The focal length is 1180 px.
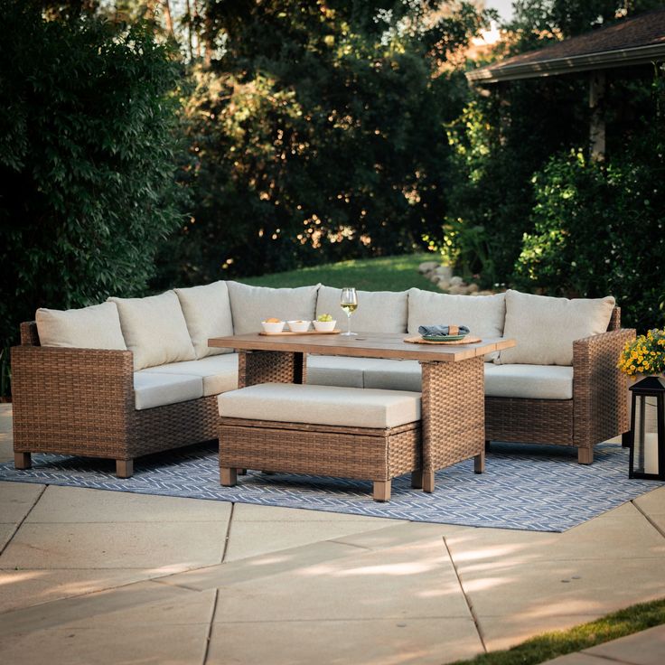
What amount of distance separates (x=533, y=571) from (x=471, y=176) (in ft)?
36.0

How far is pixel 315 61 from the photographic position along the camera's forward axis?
20000mm

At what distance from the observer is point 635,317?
36.2ft

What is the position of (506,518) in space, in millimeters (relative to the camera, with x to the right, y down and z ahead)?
(802, 856, 5453)

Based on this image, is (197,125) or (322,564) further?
(197,125)

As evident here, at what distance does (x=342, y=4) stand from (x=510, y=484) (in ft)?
51.5

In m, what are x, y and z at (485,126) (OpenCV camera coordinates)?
(1.91, -2.56, 14.75)

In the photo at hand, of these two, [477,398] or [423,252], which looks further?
[423,252]

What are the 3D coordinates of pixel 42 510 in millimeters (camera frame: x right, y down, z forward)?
(-1400, 863, 5719)

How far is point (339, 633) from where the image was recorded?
12.6ft

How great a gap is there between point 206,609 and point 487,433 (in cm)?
313

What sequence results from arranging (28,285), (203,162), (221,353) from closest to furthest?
(221,353) < (28,285) < (203,162)

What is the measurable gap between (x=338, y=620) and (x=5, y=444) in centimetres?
420

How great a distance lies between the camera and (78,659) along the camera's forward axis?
11.9 ft

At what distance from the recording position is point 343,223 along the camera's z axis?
21.5 m

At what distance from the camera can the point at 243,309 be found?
8.23 metres

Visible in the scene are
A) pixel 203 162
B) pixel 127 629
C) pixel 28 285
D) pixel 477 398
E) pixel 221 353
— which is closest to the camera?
pixel 127 629

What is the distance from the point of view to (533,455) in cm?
707

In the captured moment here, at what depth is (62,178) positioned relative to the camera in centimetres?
917

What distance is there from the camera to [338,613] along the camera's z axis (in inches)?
160

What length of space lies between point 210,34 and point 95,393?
15577 mm

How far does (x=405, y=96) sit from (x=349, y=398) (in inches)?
604
